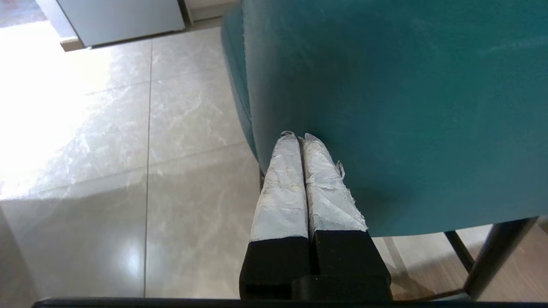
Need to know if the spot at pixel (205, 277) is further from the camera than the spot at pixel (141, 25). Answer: no
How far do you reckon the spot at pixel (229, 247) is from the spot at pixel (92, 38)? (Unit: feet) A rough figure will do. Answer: 5
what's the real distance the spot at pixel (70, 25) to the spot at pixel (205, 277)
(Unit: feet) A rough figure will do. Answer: 5
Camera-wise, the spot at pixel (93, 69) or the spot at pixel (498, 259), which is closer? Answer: spot at pixel (498, 259)
